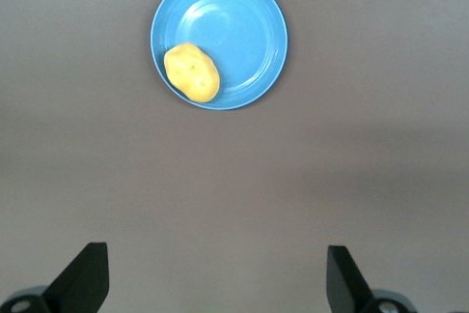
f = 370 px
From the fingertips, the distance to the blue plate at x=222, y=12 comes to 44.8cm.
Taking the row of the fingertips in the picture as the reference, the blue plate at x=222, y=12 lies above it.
